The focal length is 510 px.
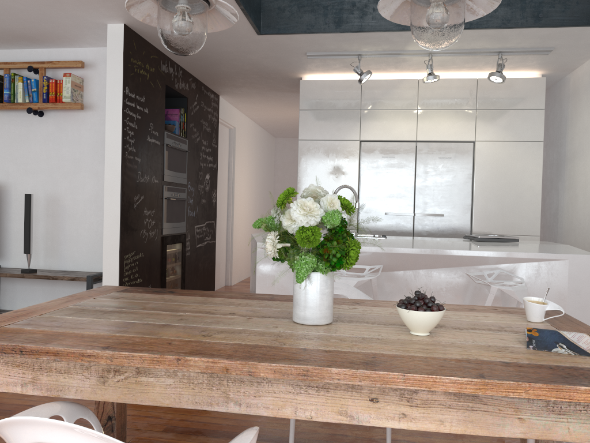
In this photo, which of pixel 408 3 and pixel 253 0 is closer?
pixel 408 3

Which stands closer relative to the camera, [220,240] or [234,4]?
[234,4]

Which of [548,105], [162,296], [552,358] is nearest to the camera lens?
[552,358]

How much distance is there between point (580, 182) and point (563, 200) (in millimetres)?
431

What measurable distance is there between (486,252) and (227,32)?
2598mm

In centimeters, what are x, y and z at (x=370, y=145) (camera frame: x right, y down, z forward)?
(77, -77, 520)

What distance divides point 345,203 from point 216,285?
5.42 metres

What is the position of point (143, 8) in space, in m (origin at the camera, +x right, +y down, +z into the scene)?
(-0.52, -0.73, 1.74)

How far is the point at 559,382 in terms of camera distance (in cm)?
112

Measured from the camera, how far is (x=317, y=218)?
155 cm

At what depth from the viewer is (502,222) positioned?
501 cm

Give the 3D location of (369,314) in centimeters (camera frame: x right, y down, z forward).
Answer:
(26, 33, 181)

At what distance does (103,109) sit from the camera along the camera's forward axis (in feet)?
15.1

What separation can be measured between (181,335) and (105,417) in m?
1.01

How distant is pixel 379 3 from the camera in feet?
5.20

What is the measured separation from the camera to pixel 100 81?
4593mm

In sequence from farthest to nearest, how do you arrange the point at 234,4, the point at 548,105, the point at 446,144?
1. the point at 548,105
2. the point at 446,144
3. the point at 234,4

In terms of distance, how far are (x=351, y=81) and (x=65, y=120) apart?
9.08ft

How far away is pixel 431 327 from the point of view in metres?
1.49

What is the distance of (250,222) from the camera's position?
27.0 feet

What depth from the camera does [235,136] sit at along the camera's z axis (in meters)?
7.23

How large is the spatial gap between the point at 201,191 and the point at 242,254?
2.16 meters
